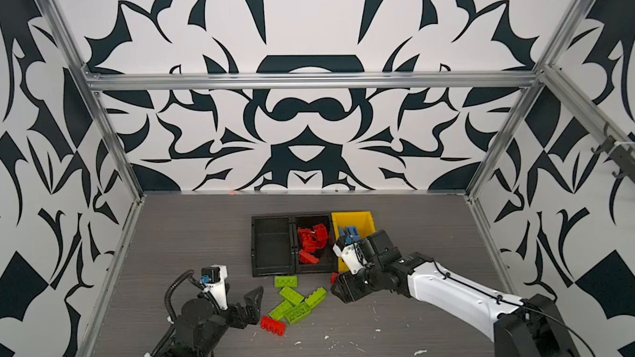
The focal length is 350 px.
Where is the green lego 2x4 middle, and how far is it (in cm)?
(296, 298), 96.6 cm
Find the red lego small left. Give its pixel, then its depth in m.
(277, 328), 0.914 m
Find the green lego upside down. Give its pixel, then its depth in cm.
(295, 314), 92.9 cm
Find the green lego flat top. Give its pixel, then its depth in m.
(280, 282), 1.014 m
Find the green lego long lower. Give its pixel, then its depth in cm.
(281, 310), 95.3 cm
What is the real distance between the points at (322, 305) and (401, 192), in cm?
55.5
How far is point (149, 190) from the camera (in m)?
1.28
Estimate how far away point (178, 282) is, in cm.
58.3
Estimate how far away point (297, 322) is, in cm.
92.9
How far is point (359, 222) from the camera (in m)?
1.08
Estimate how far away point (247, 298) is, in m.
0.74
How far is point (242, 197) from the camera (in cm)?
126.9
